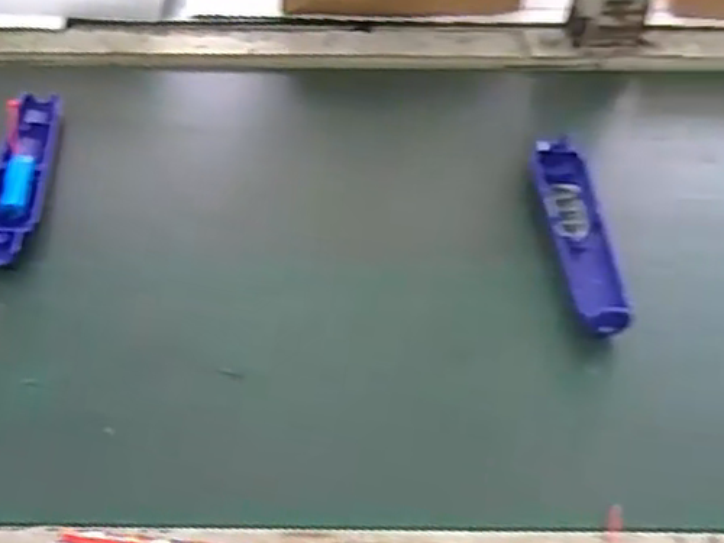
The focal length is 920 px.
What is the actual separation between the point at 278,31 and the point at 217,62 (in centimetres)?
6.3

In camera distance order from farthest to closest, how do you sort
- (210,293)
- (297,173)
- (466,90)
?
(466,90) → (297,173) → (210,293)

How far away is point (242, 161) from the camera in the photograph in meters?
0.651

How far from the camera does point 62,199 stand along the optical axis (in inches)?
24.97

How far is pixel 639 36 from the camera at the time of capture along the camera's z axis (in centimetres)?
77.4

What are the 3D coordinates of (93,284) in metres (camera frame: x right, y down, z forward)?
(-0.169, 0.008, 0.563)

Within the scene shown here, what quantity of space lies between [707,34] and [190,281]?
0.497 metres

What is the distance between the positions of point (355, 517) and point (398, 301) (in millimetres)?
134

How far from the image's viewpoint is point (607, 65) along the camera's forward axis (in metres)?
0.781

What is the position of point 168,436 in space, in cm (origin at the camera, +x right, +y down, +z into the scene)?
(-11.2, 9.5, 52.8)

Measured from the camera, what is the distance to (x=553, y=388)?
585mm

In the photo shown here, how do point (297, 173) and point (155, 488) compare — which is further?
point (297, 173)

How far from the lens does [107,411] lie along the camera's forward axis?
20.46 inches

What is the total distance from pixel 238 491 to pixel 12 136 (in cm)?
30.3

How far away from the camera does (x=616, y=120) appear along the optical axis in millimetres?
782

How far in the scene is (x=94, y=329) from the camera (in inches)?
21.29

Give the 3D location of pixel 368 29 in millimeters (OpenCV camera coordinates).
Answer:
(4, -207, 787)

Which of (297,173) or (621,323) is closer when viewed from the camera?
(621,323)

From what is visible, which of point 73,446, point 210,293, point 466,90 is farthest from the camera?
point 466,90

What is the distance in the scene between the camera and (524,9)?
79.2 cm

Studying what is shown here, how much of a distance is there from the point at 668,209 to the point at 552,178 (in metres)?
0.083

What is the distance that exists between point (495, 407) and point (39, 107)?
0.389 meters

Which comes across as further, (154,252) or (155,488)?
(154,252)
